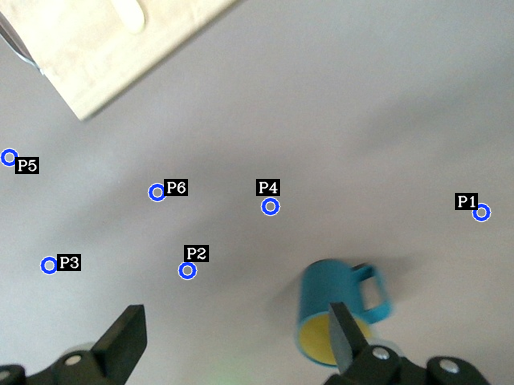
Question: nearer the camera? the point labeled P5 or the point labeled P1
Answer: The point labeled P1

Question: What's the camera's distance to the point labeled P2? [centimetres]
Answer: Around 44.0cm

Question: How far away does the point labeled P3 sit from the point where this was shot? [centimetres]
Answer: Around 47.4cm

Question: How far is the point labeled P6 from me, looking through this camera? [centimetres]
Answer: Around 39.9cm

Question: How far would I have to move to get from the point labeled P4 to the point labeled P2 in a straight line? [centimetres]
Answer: Around 16.1cm

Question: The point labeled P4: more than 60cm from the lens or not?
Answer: No

